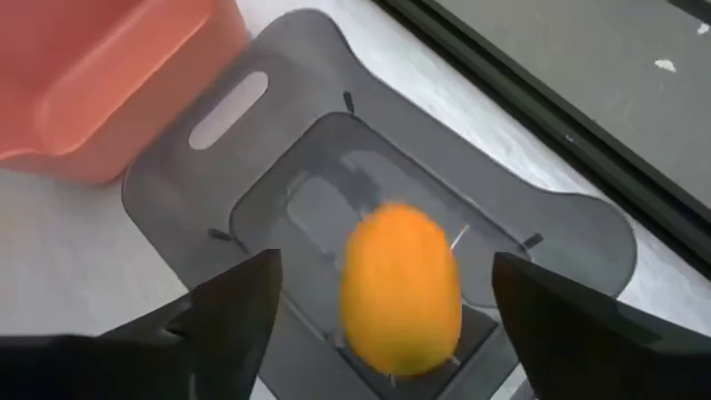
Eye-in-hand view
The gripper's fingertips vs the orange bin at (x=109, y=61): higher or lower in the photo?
The gripper's fingertips are lower in the photo.
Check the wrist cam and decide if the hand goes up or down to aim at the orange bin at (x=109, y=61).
Move up in the image.
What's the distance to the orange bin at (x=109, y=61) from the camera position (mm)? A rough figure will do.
309 mm or so.
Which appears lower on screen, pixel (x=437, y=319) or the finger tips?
In the frame, pixel (x=437, y=319) appears lower than the finger tips.
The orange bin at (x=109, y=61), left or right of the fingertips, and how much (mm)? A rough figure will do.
Estimate: 222 mm left.
